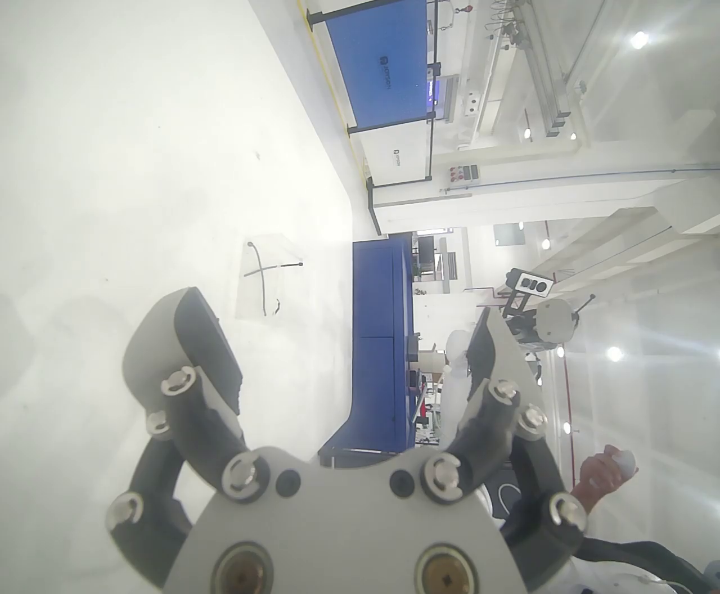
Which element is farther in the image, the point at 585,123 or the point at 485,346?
the point at 585,123

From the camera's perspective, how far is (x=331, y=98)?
9.705ft

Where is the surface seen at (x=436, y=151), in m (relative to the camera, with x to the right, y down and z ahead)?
(1.551, -2.603, 4.739)

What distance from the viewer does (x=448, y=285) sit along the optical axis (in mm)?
7109

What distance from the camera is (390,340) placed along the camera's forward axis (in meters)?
0.791

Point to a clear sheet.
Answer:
[247, 306]

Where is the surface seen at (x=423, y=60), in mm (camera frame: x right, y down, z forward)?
(776, -2484, 2704)

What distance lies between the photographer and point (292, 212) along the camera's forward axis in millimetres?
414

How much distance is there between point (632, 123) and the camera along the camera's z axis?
11.197 ft

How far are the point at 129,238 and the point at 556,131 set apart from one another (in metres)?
5.838

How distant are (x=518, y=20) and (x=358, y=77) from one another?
3684 millimetres

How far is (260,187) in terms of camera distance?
1.076 ft

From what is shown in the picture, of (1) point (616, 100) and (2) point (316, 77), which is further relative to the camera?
(1) point (616, 100)

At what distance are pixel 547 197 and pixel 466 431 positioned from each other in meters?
5.344

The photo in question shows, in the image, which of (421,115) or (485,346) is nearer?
(485,346)

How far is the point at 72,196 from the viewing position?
141mm

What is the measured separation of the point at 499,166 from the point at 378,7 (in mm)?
3000

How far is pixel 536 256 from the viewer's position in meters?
6.190
